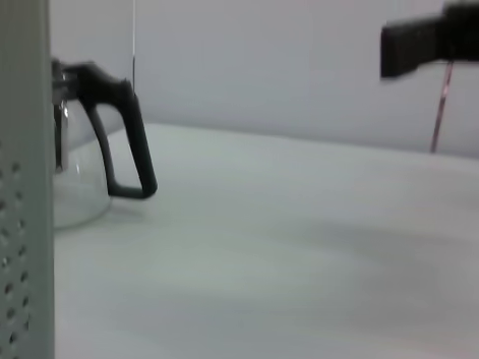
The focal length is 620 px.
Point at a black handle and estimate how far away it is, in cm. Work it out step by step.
Position in the image: (99, 88)
Edges: (93, 63), (142, 198)
Apparent size = sqrt((142 - 93)**2 + (198 - 63)**2) = 144 px
Actual size ~ 11.0 cm
Depth = focal length * actual size / apparent size = 620 * 11.0 / 144 = 47.4 cm
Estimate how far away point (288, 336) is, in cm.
35.1
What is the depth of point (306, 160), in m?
0.696
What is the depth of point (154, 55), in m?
0.833
